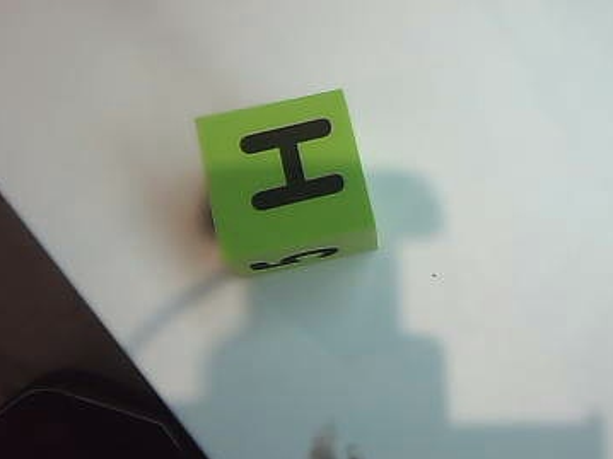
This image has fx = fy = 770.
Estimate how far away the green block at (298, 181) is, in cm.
25.3
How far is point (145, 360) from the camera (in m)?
0.287
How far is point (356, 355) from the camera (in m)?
0.291
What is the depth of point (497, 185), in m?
0.310
